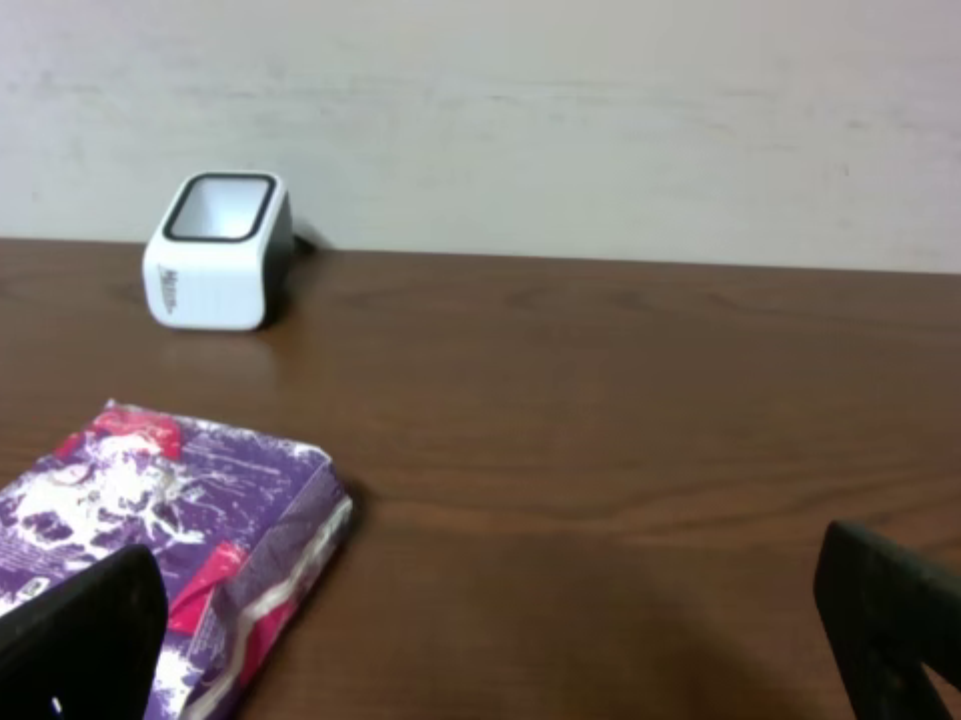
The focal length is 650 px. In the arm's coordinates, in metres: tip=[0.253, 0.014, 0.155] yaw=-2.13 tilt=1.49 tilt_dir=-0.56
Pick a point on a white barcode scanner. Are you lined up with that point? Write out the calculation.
White barcode scanner: at (221, 249)
Spot straight below the gripper: below the picture
Error right in the picture ≈ -0.184 m
Error up in the picture ≈ 0.371 m
Picture right, in the arm's axes = (cos(yaw), sin(yaw)) = (cos(-2.13), sin(-2.13)) = (-0.531, -0.848)
Picture up, in the arm's axes = (-sin(yaw), cos(yaw)) = (0.848, -0.531)
Move = error right × picture right + error up × picture up = -0.184 × (-0.531, -0.848) + 0.371 × (0.848, -0.531) = (0.412, -0.041) m
Target = tip + move = (0.253, 0.014) + (0.412, -0.041) = (0.665, -0.027) m
Distance to move = √(0.412² + (-0.041)²) = 0.414 m
Lined up (within 0.02 m)? 0.414 ≥ 0.02, so no
